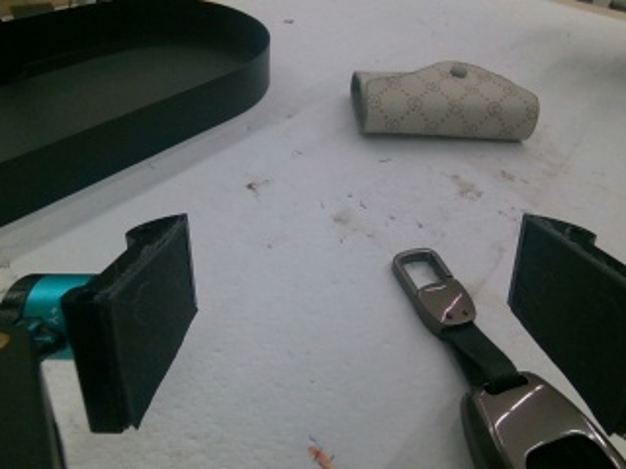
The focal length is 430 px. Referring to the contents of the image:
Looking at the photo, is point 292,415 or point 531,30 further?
point 531,30

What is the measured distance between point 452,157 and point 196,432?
20.3cm

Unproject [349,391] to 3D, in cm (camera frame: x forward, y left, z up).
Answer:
(14.9, -1.3, -5.5)

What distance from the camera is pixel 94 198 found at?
0.21 metres

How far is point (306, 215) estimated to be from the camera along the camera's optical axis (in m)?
0.21

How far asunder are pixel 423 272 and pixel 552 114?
0.639 feet

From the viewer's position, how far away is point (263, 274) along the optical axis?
0.601 feet

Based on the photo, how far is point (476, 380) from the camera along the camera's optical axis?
0.15 meters

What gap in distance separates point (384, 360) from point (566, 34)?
1.411 ft

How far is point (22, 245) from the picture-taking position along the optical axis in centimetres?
18.6

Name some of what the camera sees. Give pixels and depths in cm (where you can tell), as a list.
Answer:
- black oval tray (98, 118)
- metal clasp (433, 292): 17.4 cm
- dark car key fob (529, 423): 12.5 cm
- beige patterned key pouch (448, 100): 25.0 cm

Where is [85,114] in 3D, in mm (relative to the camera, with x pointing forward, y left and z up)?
(264, 142, 75)

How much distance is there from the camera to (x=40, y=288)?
0.08 m

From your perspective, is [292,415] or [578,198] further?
[578,198]

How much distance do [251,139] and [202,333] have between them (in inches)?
5.23

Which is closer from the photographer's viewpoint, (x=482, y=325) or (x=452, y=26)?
(x=482, y=325)

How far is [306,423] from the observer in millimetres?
140

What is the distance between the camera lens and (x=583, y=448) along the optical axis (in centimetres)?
11.9
